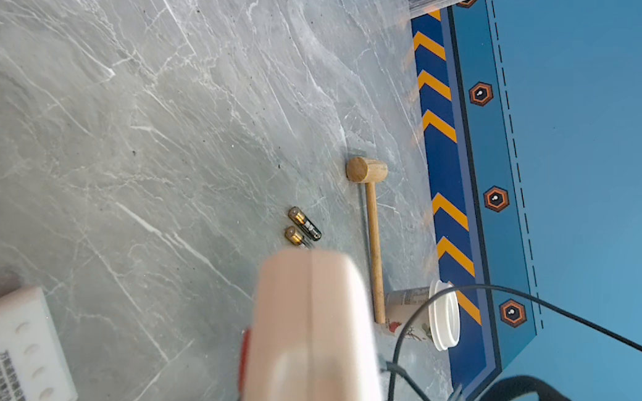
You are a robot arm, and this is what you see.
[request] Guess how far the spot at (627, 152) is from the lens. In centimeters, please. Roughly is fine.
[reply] Looks like 72 cm.
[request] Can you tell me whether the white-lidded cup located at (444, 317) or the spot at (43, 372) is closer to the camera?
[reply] The spot at (43, 372) is nearer the lens.
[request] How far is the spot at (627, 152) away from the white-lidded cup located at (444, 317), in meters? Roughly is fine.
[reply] Estimated: 0.49 m.
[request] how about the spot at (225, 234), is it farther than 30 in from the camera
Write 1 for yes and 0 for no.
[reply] 0
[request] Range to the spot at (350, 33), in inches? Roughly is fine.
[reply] Somewhere near 21 in.
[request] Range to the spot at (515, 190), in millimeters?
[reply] Close to 800 mm.
